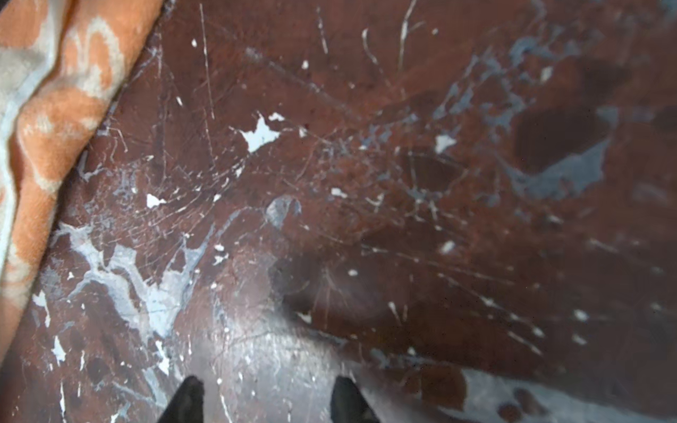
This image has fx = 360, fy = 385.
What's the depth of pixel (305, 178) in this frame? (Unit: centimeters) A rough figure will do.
11cm
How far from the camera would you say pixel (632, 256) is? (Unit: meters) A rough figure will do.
0.09m
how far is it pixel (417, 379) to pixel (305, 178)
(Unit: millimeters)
60mm
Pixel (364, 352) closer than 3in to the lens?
No
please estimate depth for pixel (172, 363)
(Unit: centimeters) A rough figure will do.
13cm
